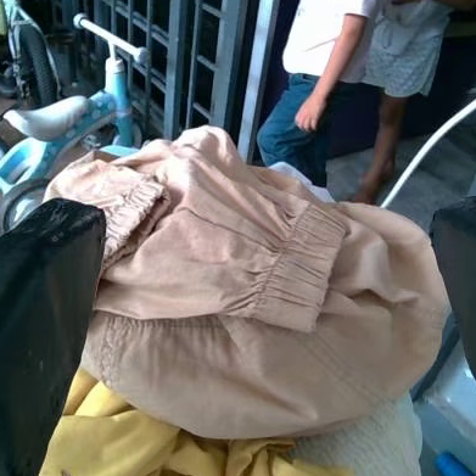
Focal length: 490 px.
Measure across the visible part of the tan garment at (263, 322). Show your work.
Physical span ≈ 17.8 cm
Edges: (223, 132), (287, 434)
Span in the image = sqrt((287 - 223)^2 + (434 - 132)^2) = 309 px
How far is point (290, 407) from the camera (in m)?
0.234
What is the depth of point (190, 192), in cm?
25.4
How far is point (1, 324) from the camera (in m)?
0.061
